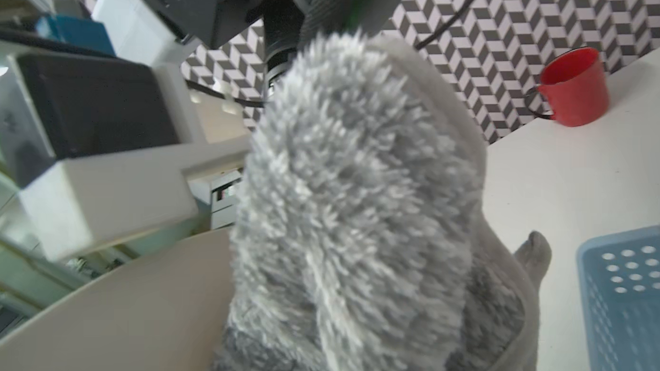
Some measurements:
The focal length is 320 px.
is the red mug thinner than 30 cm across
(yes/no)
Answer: yes
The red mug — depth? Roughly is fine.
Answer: 49 cm
